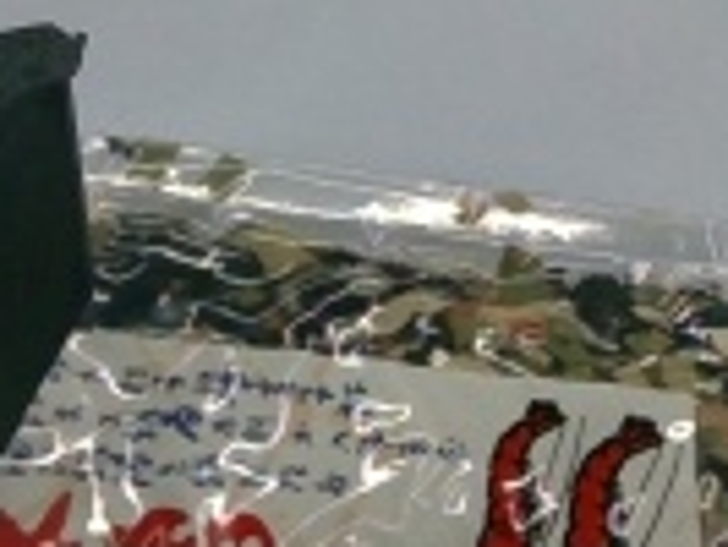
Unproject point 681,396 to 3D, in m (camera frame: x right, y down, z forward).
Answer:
(0.052, 0.020, 0.192)

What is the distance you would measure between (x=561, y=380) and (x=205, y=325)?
0.058 m

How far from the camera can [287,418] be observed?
184mm

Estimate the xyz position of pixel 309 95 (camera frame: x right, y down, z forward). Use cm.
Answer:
(-1.0, -3.5, 23.2)

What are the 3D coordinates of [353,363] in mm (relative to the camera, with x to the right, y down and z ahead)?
(-1, 14, 191)

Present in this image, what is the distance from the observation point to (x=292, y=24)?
0.791 feet

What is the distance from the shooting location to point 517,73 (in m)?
0.239

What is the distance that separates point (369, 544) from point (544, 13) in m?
0.126

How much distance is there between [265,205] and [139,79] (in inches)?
1.70

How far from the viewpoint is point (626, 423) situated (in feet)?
0.619

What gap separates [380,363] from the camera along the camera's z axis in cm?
19.1

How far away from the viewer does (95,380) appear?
0.612 ft

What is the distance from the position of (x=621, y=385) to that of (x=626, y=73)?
79 millimetres

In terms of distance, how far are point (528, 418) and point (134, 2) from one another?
0.388 ft

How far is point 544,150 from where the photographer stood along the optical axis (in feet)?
0.755

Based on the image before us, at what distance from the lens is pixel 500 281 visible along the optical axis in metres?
0.202

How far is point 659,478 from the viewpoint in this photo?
184mm
